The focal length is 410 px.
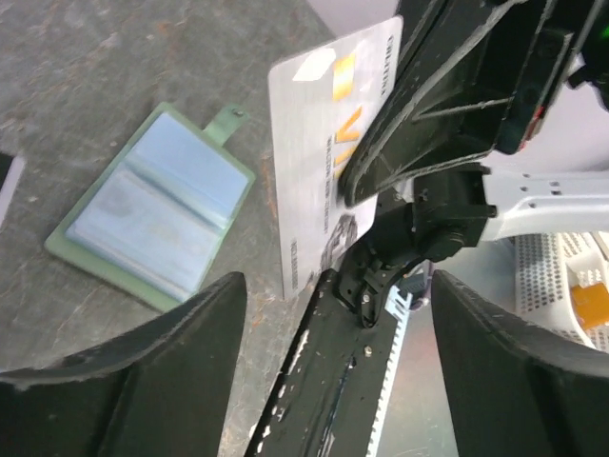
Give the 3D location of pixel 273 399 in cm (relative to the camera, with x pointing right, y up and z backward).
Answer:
(-2.5, -14.2, -34.5)

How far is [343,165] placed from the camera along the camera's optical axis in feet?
0.435

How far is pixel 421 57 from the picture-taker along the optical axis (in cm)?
13.1

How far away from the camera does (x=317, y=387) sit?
0.376 meters

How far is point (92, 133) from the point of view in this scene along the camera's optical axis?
32.3 centimetres

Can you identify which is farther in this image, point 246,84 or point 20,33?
point 246,84

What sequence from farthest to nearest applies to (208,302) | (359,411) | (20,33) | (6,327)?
(359,411) → (20,33) → (6,327) → (208,302)

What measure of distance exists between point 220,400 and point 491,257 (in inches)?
27.11

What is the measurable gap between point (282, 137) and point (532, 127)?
118 millimetres

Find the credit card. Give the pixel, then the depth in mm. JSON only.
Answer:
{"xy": [322, 162], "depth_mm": 123}

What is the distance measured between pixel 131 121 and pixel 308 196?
27.4 cm

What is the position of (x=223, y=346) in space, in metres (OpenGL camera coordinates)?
(-0.023, -0.034, -0.122)

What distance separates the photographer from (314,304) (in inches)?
16.10

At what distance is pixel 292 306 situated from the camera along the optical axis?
38.9 centimetres

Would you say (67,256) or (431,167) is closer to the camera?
(431,167)

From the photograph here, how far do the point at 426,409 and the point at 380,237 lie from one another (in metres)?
0.206

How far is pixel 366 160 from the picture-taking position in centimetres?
13.1

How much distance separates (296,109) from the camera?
0.103m
